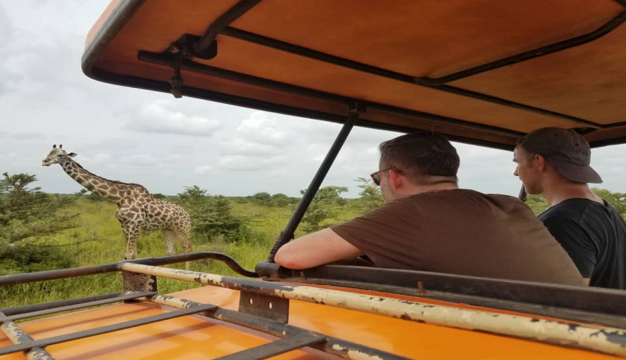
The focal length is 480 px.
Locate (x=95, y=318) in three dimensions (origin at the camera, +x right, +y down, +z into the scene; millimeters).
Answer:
(-696, 444, 1536)

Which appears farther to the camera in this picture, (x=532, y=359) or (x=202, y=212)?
(x=202, y=212)

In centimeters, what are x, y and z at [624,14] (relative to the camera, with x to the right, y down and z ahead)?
(91, -48, 140)

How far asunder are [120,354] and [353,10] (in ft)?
3.61

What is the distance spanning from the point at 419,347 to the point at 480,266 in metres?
0.54

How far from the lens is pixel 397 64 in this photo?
1.88m

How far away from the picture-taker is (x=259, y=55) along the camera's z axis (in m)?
1.73

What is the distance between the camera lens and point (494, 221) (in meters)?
1.59

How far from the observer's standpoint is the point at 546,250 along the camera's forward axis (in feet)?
5.37

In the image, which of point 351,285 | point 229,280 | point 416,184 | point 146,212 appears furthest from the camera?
point 146,212

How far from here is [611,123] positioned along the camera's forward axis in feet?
9.68

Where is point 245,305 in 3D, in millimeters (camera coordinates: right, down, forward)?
(-190, 353, 1348)

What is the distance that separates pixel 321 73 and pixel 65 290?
6.50 m

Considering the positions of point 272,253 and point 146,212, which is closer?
point 272,253

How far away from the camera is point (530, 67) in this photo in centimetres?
190

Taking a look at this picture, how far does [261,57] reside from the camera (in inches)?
68.7

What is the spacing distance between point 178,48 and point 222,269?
7425 mm

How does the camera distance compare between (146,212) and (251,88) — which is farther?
(146,212)

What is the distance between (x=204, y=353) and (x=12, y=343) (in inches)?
22.2

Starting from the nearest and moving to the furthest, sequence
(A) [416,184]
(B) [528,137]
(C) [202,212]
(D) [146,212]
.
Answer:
(A) [416,184], (B) [528,137], (D) [146,212], (C) [202,212]

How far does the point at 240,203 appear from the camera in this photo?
1746 cm

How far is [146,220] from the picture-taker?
32.5ft

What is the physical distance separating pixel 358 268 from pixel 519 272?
517mm
